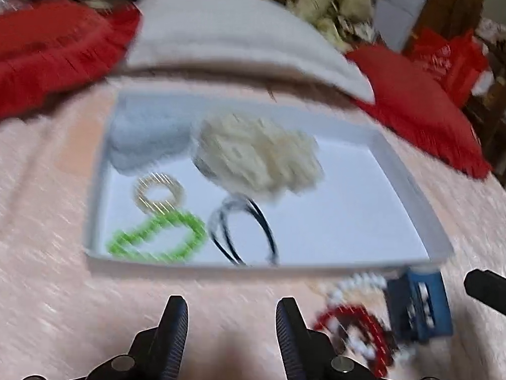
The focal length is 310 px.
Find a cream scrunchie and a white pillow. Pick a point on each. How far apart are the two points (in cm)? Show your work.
Cream scrunchie: pixel (264, 156), depth ≈ 26.4 cm
White pillow: pixel (234, 40), depth ≈ 36.3 cm
Offset in the image plane ≈ 19.6 cm
Depth offset = 36.3 - 26.4 = 9.9 cm
Distance = √(offset in the image plane² + depth offset²) = √(19.6² + 9.9²) = 22.0 cm
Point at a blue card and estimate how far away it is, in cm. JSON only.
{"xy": [419, 305], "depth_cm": 21.5}
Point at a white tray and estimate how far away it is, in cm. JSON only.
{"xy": [408, 201], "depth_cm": 32.8}
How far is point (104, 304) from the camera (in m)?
0.189
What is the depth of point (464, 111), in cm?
89.9
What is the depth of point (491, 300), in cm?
14.2
